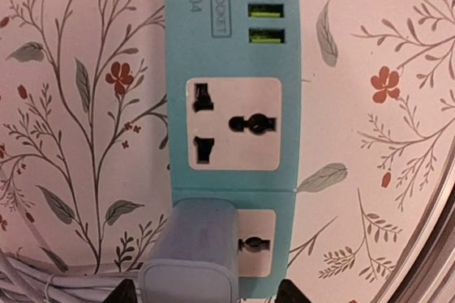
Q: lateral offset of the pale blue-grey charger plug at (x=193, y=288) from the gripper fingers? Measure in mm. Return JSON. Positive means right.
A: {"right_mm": -4}
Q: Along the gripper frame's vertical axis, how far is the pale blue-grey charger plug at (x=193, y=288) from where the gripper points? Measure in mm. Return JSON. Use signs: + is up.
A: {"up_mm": 26}
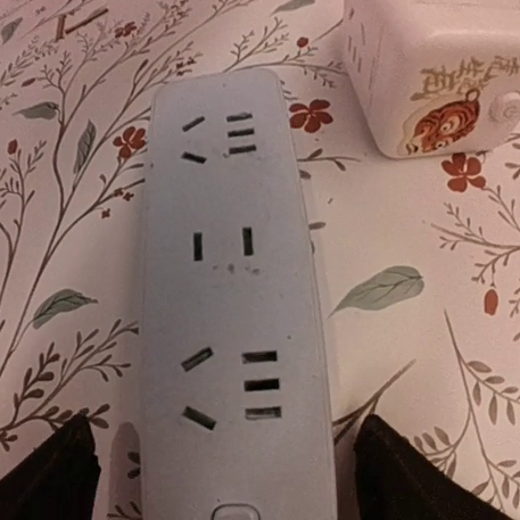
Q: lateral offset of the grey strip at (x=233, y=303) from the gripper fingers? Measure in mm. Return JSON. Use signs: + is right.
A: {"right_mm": 2}
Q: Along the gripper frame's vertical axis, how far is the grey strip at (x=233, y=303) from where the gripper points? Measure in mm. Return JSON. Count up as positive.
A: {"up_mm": 36}
